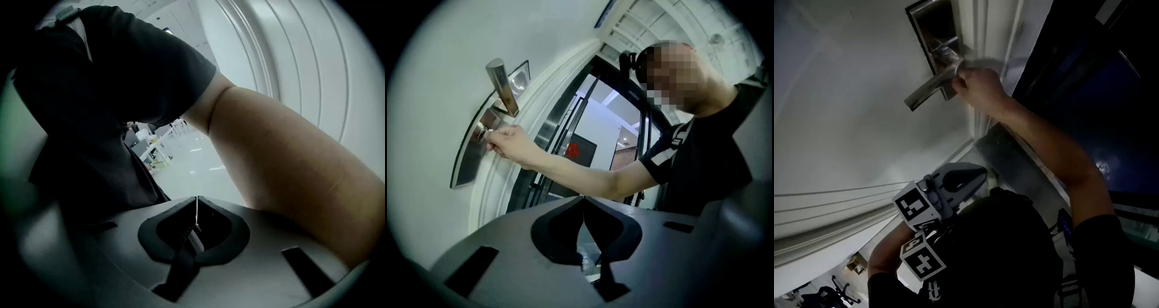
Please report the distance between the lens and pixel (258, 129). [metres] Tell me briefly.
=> Depth: 0.074 m.
